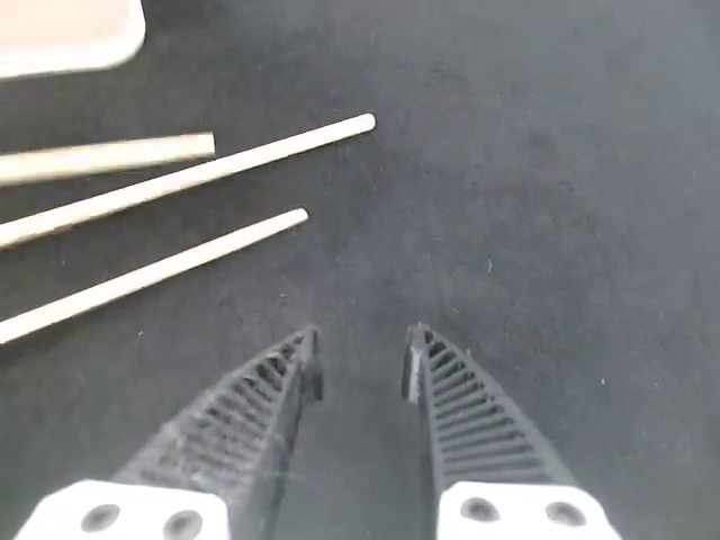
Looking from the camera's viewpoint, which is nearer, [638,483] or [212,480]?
[212,480]

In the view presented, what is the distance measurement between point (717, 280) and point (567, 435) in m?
0.091

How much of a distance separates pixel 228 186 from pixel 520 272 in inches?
4.35

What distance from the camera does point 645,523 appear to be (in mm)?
171

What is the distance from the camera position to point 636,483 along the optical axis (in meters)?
0.175

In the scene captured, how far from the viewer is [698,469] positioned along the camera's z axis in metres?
0.179

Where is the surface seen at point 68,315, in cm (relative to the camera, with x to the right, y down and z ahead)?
(-8.9, 1.6, 16.0)

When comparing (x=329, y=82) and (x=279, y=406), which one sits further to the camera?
(x=329, y=82)

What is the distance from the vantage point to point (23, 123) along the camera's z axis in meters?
0.175

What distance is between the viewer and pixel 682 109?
0.221 metres

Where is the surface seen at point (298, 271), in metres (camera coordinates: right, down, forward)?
(-0.019, 0.003, 0.176)

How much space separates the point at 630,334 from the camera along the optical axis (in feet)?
0.622

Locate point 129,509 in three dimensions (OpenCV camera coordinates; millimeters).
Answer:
(-32, 35, 74)

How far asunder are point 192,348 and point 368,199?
0.262ft

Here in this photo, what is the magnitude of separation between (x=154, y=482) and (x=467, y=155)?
6.29 inches

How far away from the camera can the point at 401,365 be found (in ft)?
0.567

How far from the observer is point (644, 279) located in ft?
0.645

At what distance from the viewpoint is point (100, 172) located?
17.4 cm

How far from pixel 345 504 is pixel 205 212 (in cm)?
10.6

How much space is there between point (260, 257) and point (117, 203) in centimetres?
5.0
